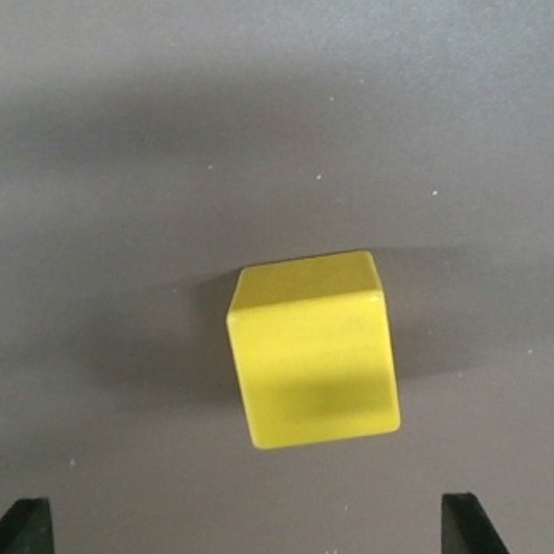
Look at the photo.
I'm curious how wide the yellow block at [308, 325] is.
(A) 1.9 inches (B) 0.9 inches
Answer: A
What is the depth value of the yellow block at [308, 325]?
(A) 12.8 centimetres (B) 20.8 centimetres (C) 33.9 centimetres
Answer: B
